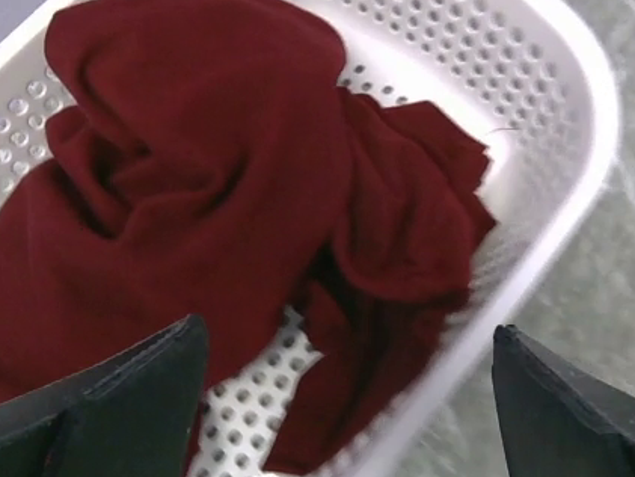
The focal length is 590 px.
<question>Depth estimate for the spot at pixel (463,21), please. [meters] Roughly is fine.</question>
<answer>The spot at pixel (463,21) sits about 0.29 meters away.</answer>
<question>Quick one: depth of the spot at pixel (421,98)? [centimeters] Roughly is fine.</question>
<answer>Roughly 34 centimeters from the viewpoint.</answer>
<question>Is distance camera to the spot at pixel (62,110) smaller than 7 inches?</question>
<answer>No</answer>
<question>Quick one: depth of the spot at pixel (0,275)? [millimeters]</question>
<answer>243 millimeters or so.</answer>
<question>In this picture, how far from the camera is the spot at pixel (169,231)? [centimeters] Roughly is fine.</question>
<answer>Maybe 22 centimeters.</answer>
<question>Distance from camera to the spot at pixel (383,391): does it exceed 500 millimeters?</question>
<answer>No</answer>
